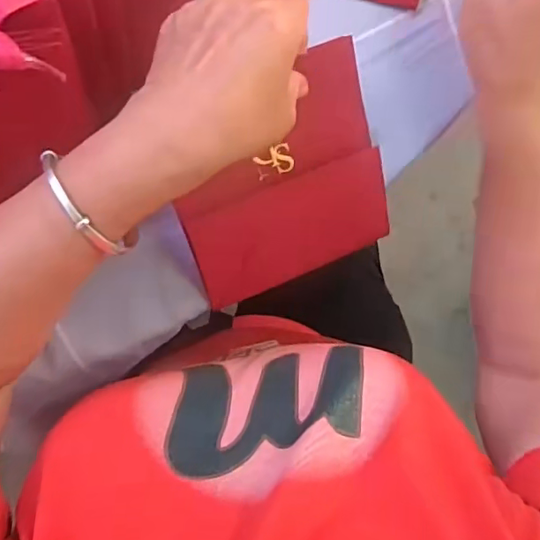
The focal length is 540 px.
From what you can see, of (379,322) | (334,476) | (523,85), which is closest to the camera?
(334,476)

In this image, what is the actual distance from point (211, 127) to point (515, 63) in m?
0.204

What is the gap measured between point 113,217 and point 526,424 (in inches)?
11.38

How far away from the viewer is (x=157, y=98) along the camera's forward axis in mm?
250

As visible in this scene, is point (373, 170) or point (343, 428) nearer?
point (343, 428)

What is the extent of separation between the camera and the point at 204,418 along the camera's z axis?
299mm

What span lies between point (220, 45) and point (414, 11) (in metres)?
0.206

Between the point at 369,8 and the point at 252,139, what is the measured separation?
7.73 inches

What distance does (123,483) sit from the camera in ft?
0.851

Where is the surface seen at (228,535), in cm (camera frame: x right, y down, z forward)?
(-1.8, 11.6, 23.5)

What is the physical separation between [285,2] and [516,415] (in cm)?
29.1

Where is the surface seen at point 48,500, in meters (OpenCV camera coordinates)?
(-0.105, 0.109, 0.251)

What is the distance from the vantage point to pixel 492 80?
342 mm

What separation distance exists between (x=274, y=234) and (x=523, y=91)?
0.177 metres

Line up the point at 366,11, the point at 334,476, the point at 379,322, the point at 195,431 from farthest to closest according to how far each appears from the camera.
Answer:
the point at 379,322, the point at 366,11, the point at 195,431, the point at 334,476

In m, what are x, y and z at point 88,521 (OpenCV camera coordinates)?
(-0.081, 0.113, 0.239)

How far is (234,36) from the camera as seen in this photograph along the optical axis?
249 millimetres

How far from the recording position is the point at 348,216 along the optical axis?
0.373 metres

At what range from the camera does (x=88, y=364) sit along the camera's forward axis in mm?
356

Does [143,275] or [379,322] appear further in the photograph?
[379,322]

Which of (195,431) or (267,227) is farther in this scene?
(267,227)

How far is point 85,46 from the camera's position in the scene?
0.976 ft

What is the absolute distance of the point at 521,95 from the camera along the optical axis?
1.112ft
